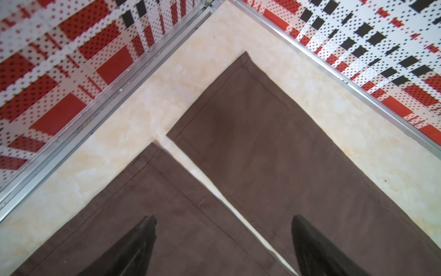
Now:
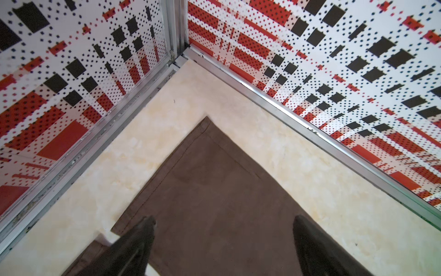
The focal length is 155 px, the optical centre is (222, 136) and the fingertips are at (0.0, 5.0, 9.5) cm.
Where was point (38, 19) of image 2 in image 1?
out of view
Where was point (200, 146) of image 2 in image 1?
[240, 77]
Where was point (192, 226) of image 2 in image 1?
[235, 143]
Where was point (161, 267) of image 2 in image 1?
[210, 171]
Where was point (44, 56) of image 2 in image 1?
out of view
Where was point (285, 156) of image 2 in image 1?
[319, 97]
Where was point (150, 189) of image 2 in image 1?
[196, 109]
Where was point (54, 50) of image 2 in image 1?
out of view
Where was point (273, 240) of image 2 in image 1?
[308, 165]
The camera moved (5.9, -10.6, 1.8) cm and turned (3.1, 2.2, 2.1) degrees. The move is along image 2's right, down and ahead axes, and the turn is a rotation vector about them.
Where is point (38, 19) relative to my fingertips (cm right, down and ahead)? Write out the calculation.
Match in image 1: out of view, so can't triangulate
Estimated depth ≈ 16.2 cm
Right of the camera ≈ -19.3 cm
Down from the camera ≈ -11.5 cm
Offset = (right, down, depth) - fingertips = (-19.3, -11.5, 16.2) - (0.0, 5.0, 9.5) = (-19.3, -16.5, 6.7) cm
Would the fingertips close on that exact spot? no
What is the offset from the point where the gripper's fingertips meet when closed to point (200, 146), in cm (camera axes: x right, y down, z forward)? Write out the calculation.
Match in image 1: (240, 77)
Lens distortion: small, but non-square pixels can throw off triangulation
Estimated depth ≈ 28.6 cm
Right of the camera ≈ -4.1 cm
Down from the camera ≈ 1.7 cm
Offset = (right, down, depth) - fingertips = (-4.1, 1.7, 28.6) - (0.0, 5.0, 9.5) = (-4.1, -3.3, 19.1) cm
Would the fingertips close on that exact spot? no
